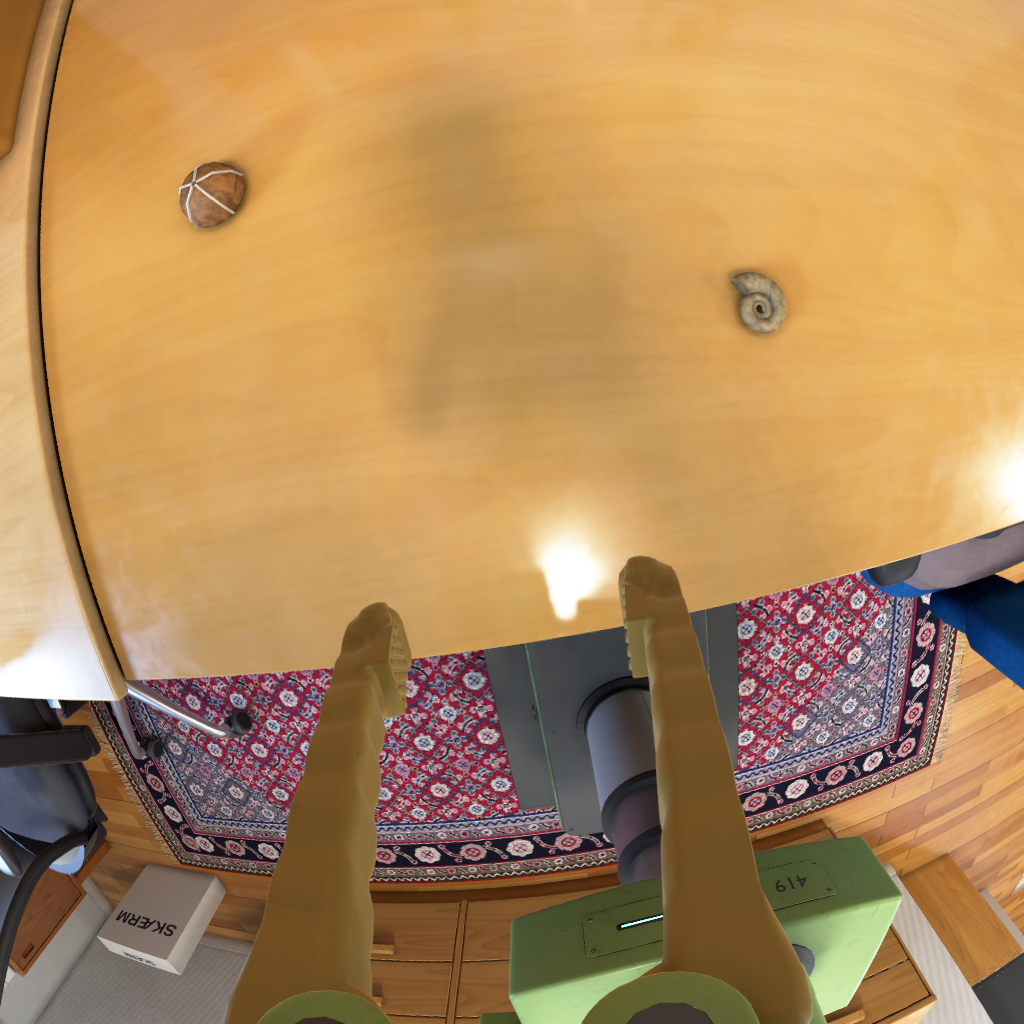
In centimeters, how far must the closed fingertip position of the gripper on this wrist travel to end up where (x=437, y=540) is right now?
18.2

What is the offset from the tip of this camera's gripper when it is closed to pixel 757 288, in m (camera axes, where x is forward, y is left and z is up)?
(0.125, -0.157, 0.178)

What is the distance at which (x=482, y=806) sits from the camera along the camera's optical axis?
4.084 feet

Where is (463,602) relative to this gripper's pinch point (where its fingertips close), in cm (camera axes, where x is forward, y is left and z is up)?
(18.3, 3.3, -2.6)

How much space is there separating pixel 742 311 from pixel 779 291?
0.031 metres

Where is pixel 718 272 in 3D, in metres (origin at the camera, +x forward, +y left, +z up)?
(0.305, -0.135, 0.156)

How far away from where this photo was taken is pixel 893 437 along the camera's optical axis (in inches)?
12.71

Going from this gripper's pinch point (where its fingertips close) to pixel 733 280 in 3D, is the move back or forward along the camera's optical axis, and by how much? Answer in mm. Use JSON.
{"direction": "forward", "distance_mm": 129}

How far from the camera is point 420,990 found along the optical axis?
95.2cm

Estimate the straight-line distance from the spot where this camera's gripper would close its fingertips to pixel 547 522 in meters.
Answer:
0.175

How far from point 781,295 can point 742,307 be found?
0.030m

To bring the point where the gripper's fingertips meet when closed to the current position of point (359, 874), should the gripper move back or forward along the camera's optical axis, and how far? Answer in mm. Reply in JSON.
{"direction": "back", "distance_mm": 100}

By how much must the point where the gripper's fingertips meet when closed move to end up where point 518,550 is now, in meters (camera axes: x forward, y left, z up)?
(0.175, -0.004, 0.009)

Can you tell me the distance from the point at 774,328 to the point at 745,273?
4.0cm

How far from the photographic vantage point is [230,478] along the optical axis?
1.114ft

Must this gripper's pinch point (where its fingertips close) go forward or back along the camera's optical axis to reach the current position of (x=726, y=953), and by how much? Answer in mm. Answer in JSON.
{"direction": "back", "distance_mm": 130}

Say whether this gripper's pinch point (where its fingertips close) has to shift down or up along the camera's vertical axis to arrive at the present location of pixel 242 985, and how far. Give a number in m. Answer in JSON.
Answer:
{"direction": "down", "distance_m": 0.024}

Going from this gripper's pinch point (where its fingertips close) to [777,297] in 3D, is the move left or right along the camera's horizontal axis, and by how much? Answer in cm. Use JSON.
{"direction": "right", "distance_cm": 17.2}

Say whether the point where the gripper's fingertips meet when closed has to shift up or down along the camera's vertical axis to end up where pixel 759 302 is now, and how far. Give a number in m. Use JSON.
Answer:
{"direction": "up", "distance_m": 0.170}

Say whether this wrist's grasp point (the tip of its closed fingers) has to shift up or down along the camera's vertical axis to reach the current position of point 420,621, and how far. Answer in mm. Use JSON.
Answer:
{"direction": "down", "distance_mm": 41}
